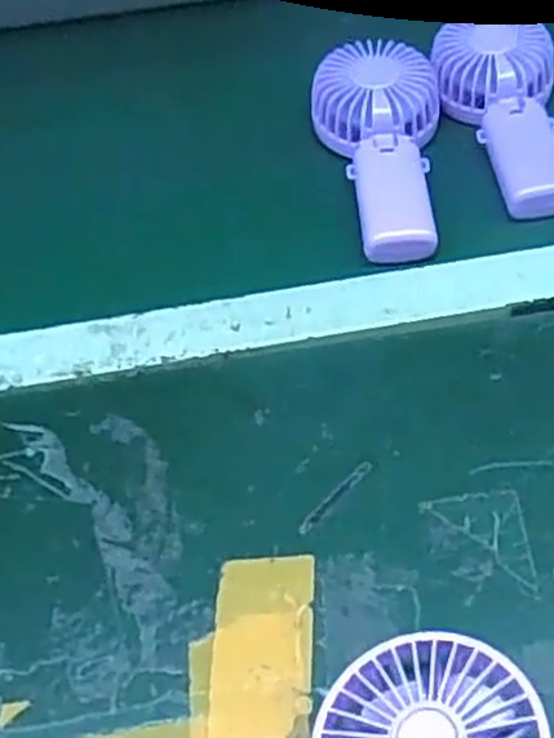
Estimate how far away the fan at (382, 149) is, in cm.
55.7
